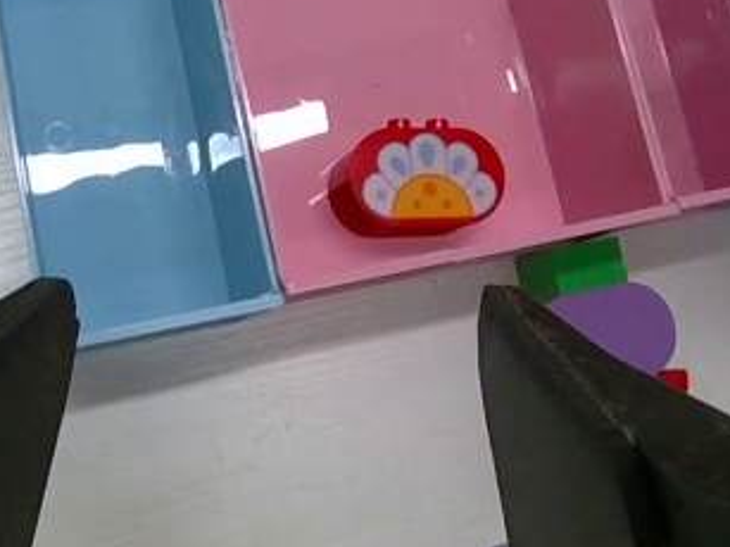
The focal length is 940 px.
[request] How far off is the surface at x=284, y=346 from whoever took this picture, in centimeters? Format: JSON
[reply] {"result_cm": 37.0}
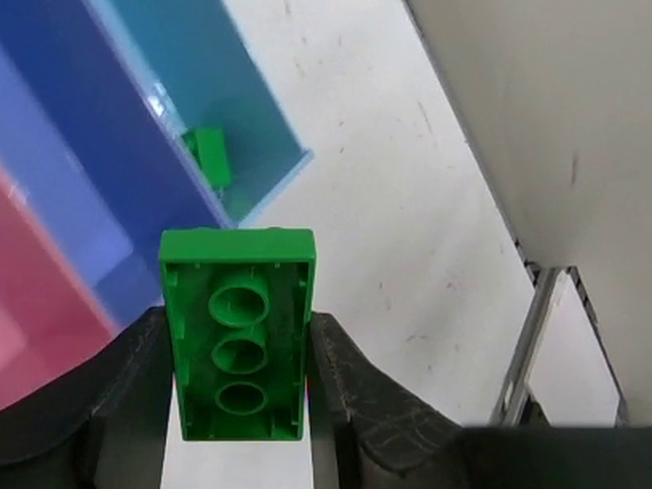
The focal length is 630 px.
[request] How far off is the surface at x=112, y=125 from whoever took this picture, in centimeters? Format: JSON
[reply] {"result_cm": 27.5}
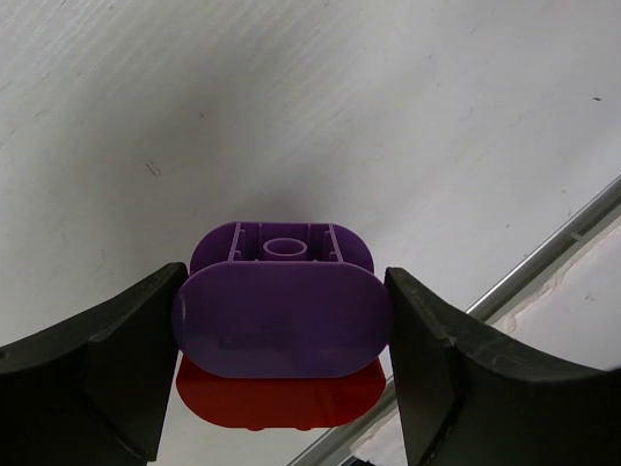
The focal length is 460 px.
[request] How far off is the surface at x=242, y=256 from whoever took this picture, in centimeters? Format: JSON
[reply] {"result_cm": 13.4}
